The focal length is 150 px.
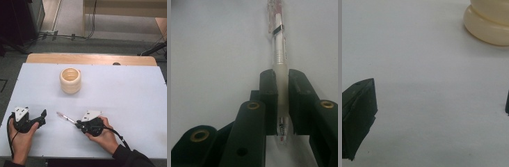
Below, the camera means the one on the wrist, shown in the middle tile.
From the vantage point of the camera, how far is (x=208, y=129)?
2.63 inches

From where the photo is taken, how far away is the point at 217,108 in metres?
0.112

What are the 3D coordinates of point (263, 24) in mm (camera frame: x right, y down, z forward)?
(9, -57, 146)

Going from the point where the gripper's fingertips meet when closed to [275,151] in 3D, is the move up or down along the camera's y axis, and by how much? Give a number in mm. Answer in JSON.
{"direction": "down", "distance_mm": 36}

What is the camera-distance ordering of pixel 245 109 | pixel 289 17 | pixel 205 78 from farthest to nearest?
pixel 289 17 > pixel 205 78 > pixel 245 109

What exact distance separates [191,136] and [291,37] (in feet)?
0.365

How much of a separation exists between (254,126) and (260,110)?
0.036ft

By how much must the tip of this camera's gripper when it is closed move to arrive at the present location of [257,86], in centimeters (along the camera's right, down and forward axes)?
(-1.9, -0.4, 0.1)

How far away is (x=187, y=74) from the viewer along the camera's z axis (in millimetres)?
130

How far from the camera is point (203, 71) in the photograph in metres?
0.129

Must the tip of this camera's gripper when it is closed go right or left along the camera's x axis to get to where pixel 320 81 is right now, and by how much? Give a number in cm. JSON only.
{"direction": "right", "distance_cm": 3.0}

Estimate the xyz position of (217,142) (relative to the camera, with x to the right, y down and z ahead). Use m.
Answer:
(-0.015, 0.024, 0.064)

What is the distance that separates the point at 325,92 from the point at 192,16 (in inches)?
5.94

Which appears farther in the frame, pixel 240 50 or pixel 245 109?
pixel 240 50

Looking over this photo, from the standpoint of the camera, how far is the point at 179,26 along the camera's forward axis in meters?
0.161

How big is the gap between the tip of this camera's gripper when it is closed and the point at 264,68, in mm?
25

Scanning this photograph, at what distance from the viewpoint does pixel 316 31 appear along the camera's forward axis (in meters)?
0.133

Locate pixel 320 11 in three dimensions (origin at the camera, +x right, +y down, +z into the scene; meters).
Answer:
(0.067, -0.072, 0.145)

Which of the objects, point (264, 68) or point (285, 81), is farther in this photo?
point (264, 68)

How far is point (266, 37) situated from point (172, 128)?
4.06 inches

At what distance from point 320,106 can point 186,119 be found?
0.297 feet

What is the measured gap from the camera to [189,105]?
0.117 metres

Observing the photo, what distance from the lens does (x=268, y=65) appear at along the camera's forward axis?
0.405ft

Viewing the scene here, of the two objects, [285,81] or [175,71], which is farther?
[175,71]

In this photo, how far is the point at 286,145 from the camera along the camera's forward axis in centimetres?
8.7

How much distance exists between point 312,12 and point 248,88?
10.2 cm

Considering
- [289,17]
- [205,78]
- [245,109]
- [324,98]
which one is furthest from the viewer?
[289,17]
